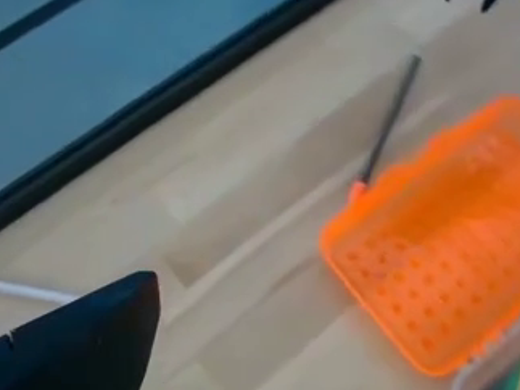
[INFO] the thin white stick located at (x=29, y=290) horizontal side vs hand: left
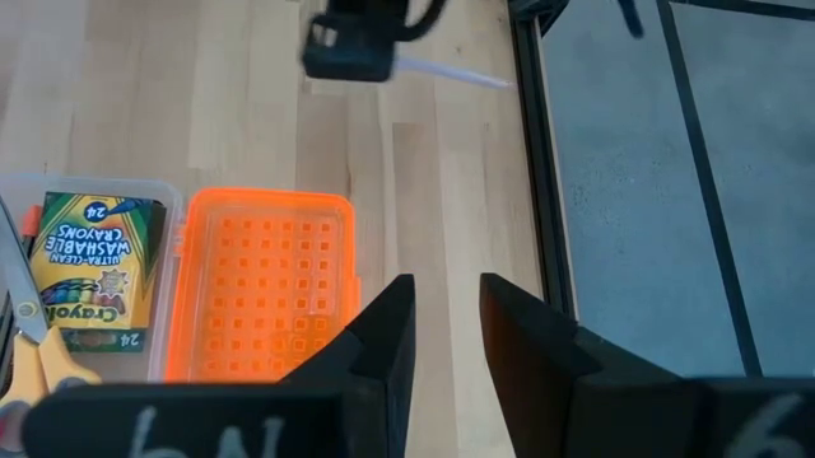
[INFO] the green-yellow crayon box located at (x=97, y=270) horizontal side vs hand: left
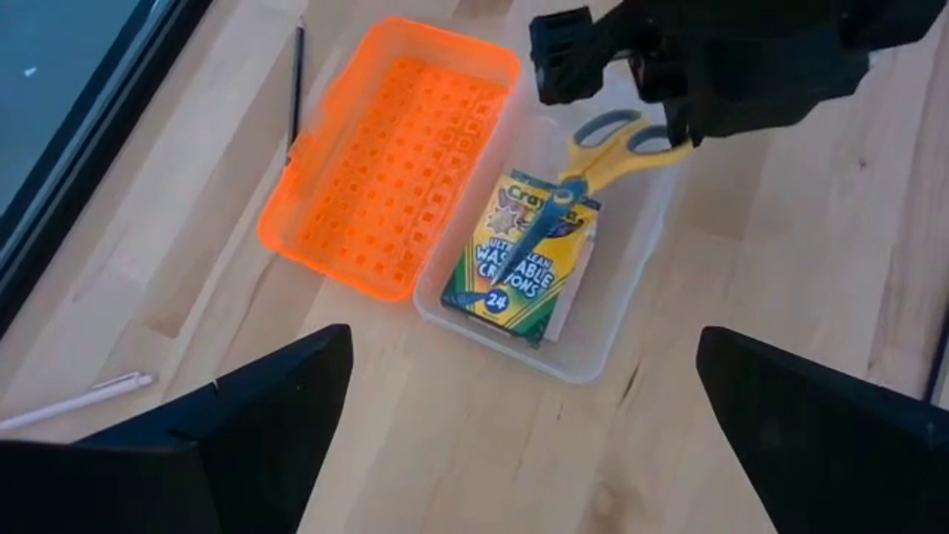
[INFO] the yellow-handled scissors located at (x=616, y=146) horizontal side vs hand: right
